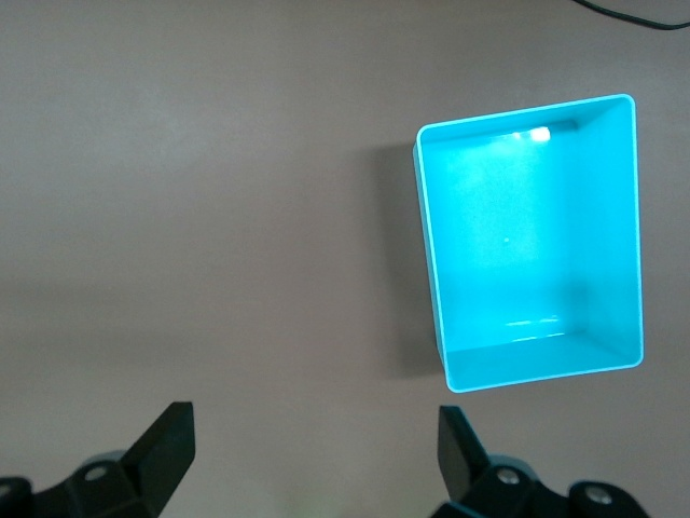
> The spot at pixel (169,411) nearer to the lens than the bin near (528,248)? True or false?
true
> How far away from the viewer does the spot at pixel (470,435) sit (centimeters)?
approximately 12.5 cm
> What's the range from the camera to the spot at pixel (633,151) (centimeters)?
approximately 47.0 cm
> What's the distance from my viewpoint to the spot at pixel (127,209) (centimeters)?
approximately 57.7 cm
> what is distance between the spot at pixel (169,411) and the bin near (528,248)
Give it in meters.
approximately 0.546 m
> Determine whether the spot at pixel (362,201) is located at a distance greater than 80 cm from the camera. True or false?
false
